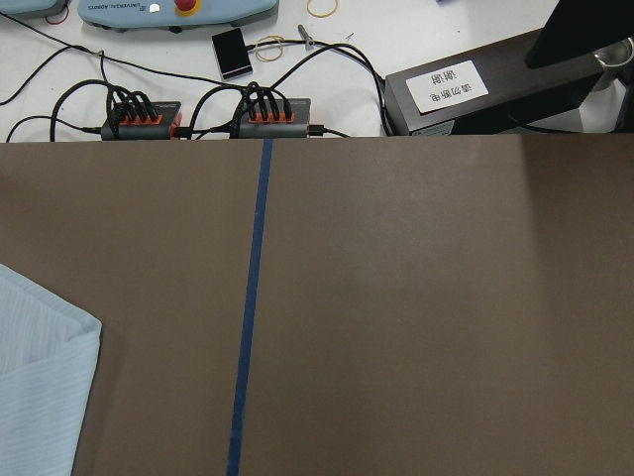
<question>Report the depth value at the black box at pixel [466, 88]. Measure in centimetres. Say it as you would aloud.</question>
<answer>fifty-one centimetres</answer>
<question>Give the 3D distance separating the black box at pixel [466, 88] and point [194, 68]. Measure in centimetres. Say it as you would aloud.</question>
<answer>thirty-seven centimetres</answer>
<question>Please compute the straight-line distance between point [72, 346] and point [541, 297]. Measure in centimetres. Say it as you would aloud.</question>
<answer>forty-two centimetres</answer>
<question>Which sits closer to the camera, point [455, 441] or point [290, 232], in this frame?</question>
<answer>point [455, 441]</answer>
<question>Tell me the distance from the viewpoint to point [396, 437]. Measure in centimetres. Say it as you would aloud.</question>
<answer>thirty-seven centimetres</answer>
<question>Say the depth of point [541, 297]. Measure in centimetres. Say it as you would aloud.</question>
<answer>forty centimetres</answer>
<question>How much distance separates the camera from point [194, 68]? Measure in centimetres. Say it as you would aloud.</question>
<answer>sixty-five centimetres</answer>
